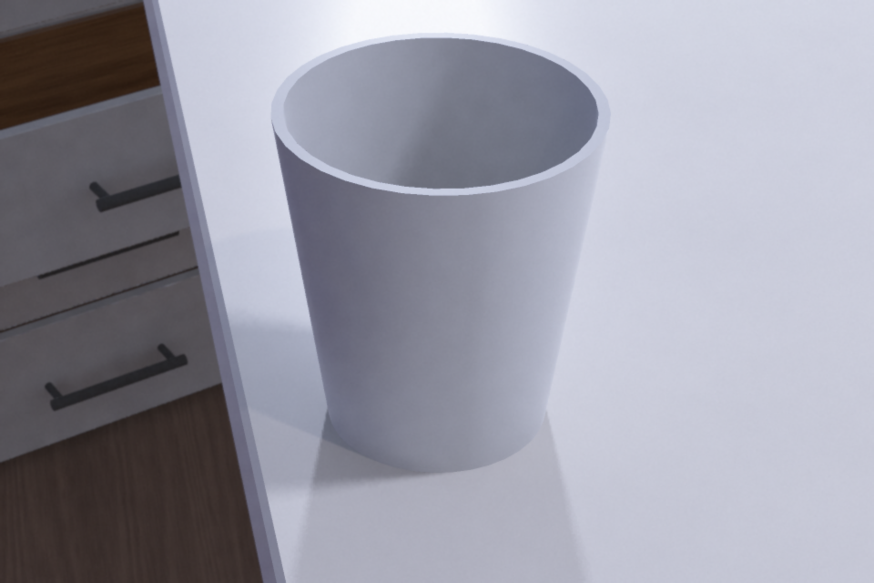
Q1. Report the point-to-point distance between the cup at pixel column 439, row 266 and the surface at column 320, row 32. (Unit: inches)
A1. around 10.8 inches

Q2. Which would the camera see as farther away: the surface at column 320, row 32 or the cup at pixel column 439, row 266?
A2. the surface at column 320, row 32

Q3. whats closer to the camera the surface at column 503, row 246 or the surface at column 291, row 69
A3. the surface at column 503, row 246

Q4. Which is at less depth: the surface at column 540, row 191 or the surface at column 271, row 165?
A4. the surface at column 540, row 191

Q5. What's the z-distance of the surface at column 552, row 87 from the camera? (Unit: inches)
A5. around 21.4 inches

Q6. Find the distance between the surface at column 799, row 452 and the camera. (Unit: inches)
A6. around 21.8 inches

